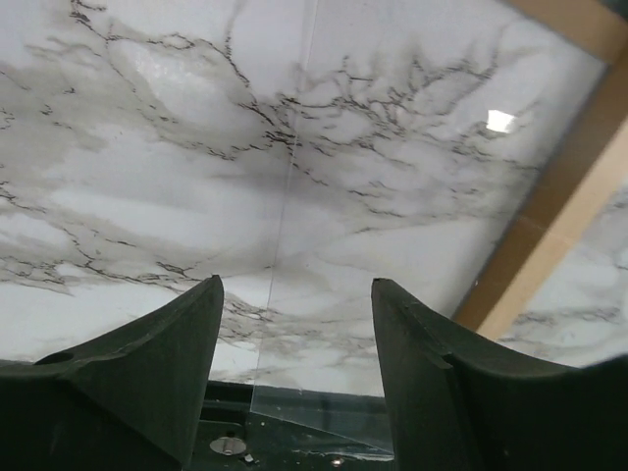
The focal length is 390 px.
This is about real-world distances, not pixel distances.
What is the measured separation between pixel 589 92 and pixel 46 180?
0.223m

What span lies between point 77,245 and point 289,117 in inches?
4.88

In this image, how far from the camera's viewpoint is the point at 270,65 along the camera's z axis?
137mm

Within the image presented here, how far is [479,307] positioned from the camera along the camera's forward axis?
199mm

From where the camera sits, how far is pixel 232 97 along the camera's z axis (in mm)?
144

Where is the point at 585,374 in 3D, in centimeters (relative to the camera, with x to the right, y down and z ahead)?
(2.5, 1.2, 3.5)

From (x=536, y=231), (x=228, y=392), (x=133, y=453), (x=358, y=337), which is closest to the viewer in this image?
(x=133, y=453)

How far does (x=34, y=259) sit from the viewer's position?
192 millimetres

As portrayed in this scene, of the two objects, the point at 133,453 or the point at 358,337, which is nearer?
the point at 133,453

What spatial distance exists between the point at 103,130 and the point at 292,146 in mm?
75

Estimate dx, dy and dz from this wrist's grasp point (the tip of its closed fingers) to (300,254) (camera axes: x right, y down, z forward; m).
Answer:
(-0.002, -0.012, 0.043)

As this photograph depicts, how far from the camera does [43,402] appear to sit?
0.136 ft

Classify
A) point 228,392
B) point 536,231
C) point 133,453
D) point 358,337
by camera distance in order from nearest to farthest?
point 133,453
point 536,231
point 358,337
point 228,392

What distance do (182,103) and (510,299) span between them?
0.168m

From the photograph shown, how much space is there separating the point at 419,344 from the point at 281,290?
13.1cm

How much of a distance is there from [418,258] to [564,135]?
0.270 feet

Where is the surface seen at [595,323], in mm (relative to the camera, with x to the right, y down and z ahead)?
(170, 51, 231)

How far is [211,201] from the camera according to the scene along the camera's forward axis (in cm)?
17.2

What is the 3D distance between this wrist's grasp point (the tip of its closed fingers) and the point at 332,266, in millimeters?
51

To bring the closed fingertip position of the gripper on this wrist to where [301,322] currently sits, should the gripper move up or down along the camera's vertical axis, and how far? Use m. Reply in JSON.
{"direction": "down", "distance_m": 0.029}

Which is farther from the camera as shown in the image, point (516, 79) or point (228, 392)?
point (228, 392)

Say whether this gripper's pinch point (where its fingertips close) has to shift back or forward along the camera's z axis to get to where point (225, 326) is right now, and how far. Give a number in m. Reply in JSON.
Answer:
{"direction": "back", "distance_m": 0.032}

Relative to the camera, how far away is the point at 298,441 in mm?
319

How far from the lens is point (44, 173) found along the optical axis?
162 millimetres

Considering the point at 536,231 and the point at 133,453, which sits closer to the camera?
the point at 133,453

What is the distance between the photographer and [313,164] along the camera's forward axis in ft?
0.530

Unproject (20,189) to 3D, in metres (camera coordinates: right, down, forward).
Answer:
(-0.130, -0.022, 0.166)
